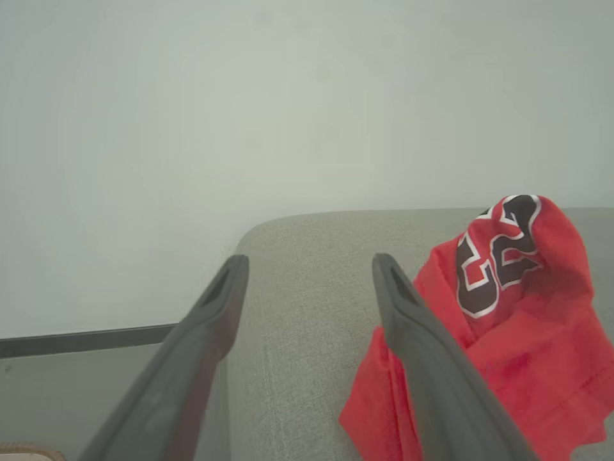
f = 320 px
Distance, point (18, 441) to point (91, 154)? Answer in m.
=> 0.479 m
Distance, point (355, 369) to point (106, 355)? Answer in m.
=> 0.619 m
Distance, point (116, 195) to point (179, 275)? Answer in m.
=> 0.183 m
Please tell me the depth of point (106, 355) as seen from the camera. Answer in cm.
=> 64.7 cm
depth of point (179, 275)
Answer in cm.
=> 63.0 cm
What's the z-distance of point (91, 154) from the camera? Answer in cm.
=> 50.5 cm
